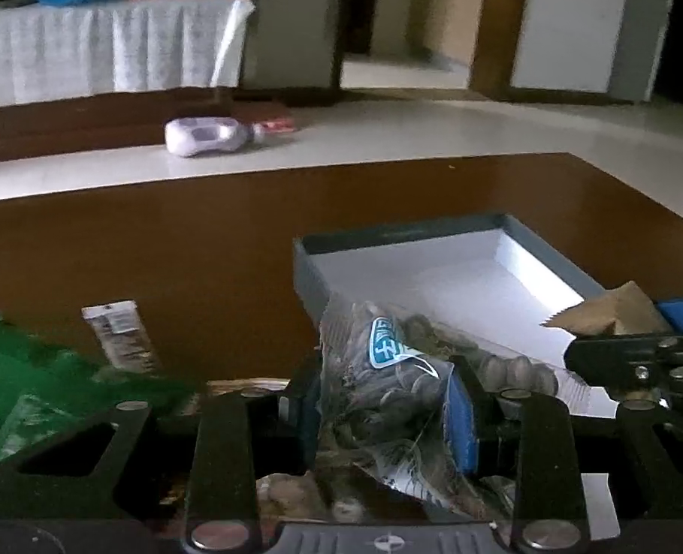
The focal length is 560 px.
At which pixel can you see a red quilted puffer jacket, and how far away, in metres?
no red quilted puffer jacket in this image
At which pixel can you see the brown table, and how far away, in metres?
(x=0, y=262), 0.36 meters
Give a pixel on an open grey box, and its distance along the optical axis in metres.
(x=339, y=246), 0.37 meters
